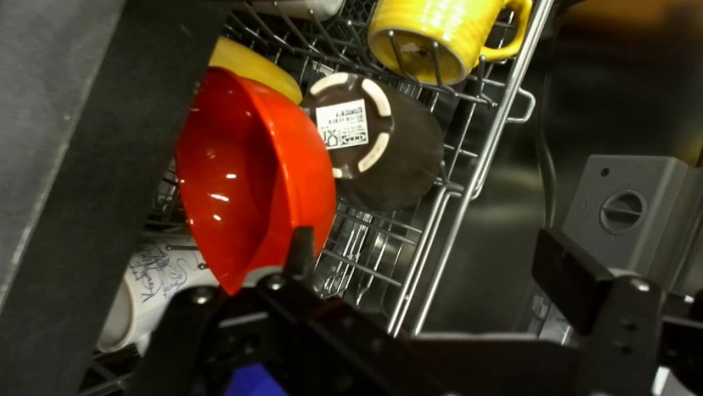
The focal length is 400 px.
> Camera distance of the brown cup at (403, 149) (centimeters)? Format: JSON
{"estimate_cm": 25}
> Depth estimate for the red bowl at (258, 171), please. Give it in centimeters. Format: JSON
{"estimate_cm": 27}
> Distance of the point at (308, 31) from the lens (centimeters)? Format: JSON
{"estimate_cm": 37}
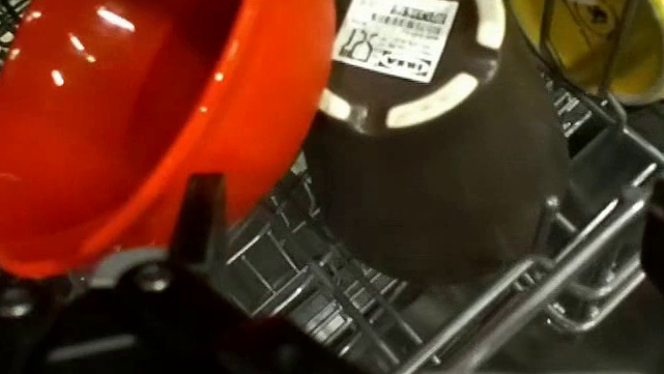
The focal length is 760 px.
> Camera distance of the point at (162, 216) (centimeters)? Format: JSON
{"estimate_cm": 17}
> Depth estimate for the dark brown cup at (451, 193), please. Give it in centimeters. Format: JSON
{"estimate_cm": 23}
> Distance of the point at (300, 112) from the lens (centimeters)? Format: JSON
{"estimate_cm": 19}
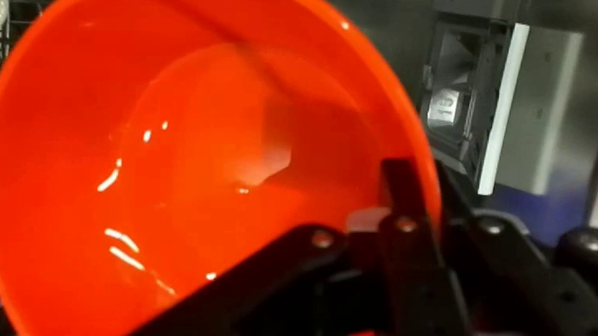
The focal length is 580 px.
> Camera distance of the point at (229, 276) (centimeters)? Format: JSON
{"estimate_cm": 11}
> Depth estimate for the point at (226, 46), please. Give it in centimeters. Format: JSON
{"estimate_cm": 19}
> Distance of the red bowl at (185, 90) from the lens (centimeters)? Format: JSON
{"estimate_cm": 20}
